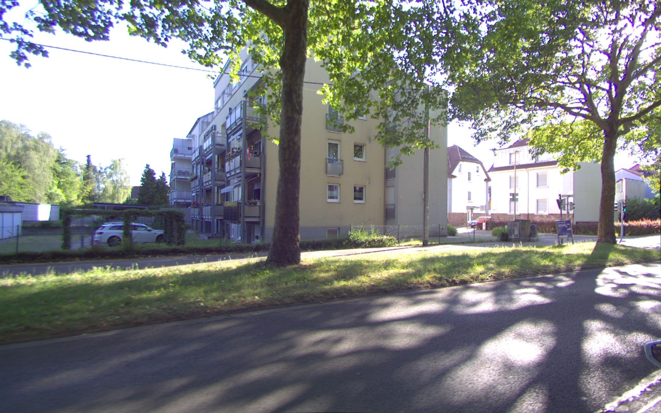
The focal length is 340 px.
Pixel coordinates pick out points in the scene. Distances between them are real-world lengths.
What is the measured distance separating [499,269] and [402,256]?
110 inches

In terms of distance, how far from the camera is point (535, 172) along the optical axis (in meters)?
40.3

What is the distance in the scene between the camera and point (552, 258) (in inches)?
416

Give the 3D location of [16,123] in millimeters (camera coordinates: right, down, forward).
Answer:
(-52765, -13746, 56509)

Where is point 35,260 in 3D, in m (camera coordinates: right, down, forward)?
(-9.16, 1.51, 10.45)

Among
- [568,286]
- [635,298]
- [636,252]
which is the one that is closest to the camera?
[635,298]

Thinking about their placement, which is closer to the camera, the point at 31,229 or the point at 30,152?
the point at 31,229

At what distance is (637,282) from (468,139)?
32.1 ft

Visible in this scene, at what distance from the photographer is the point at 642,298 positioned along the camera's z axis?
6223 millimetres

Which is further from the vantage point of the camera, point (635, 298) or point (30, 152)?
point (30, 152)

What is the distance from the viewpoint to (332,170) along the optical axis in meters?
21.8

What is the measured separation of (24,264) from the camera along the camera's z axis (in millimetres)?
9728

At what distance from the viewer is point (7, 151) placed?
55.2 metres

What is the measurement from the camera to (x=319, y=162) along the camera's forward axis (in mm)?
21281

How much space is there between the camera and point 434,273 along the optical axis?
7370 millimetres

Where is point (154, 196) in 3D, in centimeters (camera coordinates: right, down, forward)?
(-2795, -186, 5307)

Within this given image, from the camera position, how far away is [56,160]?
67.2 m

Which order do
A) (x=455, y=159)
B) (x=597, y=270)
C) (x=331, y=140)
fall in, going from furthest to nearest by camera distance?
(x=455, y=159) → (x=331, y=140) → (x=597, y=270)

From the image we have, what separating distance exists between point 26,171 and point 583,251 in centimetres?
7635

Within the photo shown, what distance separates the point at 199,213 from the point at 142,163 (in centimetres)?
2911

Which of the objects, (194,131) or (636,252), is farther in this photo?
(194,131)

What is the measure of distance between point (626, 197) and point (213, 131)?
51677 mm

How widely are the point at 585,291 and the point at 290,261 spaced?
6.15m
